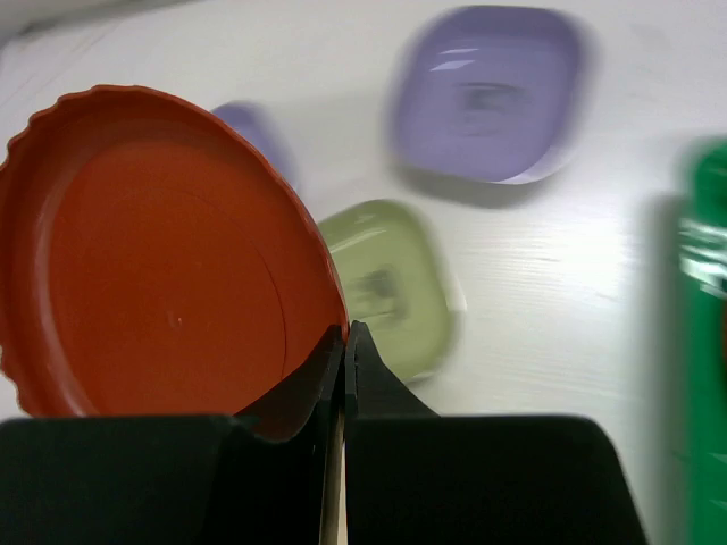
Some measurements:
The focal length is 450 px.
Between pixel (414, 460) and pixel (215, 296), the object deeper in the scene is pixel (215, 296).
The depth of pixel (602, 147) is 33.0 centimeters.
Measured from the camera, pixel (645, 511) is 28.1 centimeters away.
